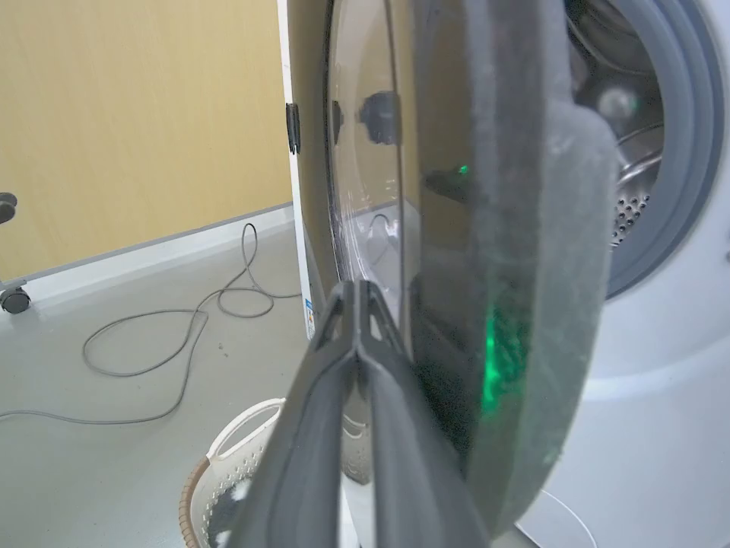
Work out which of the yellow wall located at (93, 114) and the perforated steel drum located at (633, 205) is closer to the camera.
perforated steel drum
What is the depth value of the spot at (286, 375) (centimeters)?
72
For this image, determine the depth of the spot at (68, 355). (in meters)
0.74
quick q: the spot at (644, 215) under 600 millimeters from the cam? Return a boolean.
True
